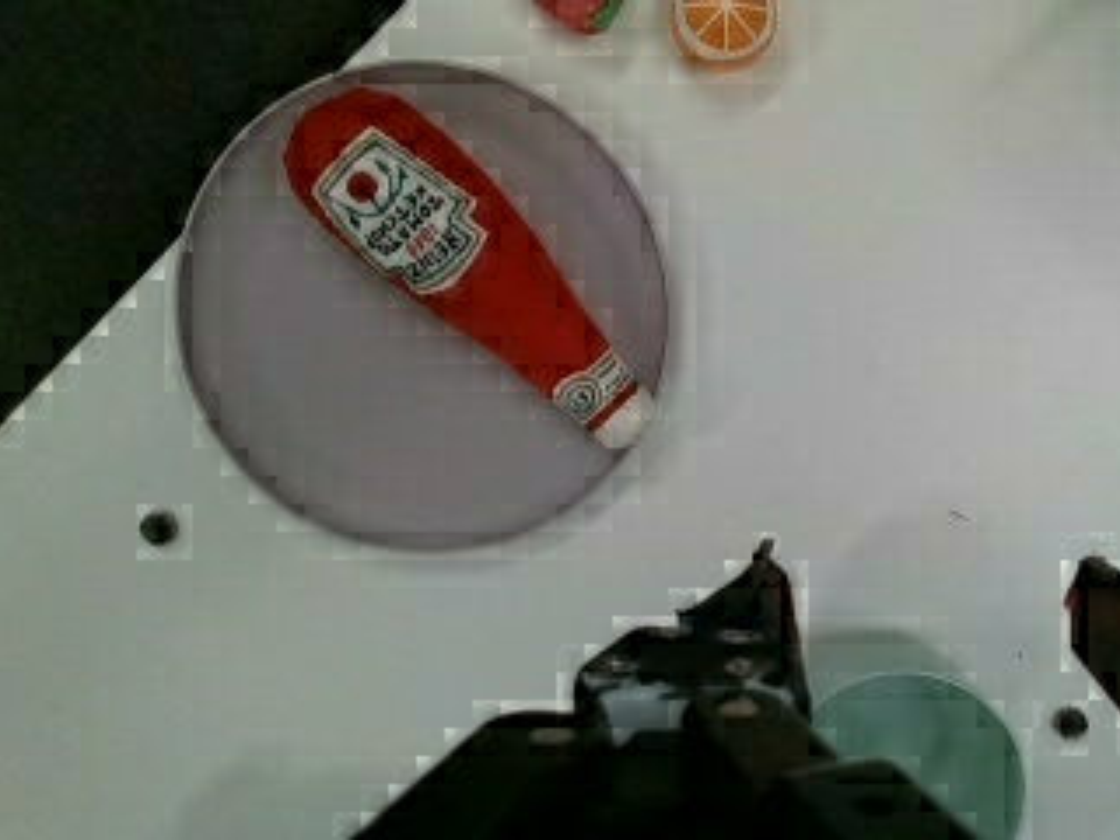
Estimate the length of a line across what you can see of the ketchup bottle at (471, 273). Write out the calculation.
True span ≈ 5.7 cm
Edge pixels: (438, 312), (521, 217)
Span in the image = √((521 − 438)² + (312 − 217)²) = 126 px
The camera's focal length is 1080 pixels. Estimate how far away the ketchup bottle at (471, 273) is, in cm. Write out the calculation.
Distance from the camera = focal length × true span / span in the image = 1080 × 5.7 / 126 = 48.9 cm
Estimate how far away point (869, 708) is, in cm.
52.0
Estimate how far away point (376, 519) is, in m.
0.525
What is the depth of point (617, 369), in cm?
49.9
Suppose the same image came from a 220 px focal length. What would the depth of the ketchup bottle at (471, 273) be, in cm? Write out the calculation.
Distance from the camera = focal length × true span / span in the image = 220 × 5.7 / 126 = 10.0 cm
